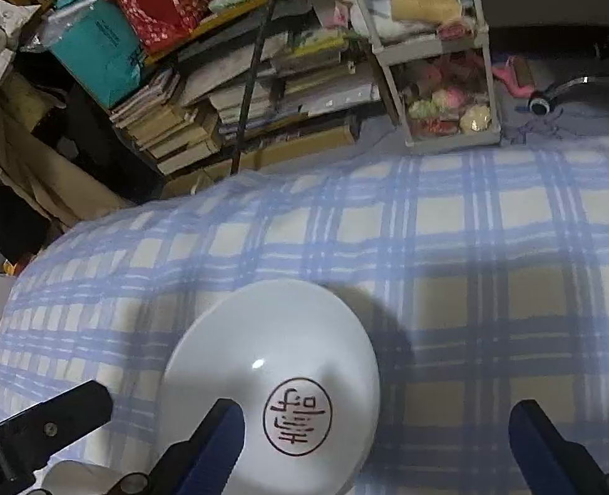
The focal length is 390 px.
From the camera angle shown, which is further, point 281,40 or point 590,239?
point 281,40

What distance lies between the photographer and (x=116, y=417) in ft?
0.81

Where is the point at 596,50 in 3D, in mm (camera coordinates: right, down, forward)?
(763, -601, 748)

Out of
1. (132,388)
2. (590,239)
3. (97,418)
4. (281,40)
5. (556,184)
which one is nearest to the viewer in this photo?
(97,418)

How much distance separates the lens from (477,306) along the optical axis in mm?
173

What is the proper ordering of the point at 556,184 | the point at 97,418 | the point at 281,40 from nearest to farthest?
the point at 97,418 → the point at 556,184 → the point at 281,40

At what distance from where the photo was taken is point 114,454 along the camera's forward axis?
229mm

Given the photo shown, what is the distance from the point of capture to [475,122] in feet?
2.34

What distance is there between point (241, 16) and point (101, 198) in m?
0.64

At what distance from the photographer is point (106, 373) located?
27.2 centimetres

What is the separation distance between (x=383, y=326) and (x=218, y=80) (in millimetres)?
843

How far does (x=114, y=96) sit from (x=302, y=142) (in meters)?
0.51

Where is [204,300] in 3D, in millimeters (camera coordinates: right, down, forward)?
(-70, 35, 259)

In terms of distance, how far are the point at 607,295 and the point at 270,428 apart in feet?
0.61

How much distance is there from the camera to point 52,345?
1.119 feet

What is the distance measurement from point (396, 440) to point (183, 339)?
0.12 meters

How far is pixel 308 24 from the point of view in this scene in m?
0.80

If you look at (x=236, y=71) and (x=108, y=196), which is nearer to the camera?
(x=236, y=71)

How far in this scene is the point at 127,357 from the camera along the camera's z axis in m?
0.27

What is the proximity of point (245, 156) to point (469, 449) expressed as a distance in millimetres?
985

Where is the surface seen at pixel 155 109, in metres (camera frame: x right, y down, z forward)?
(-0.389, -0.357, 0.893)

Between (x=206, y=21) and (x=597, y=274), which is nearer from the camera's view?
(x=597, y=274)

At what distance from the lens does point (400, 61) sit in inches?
23.39
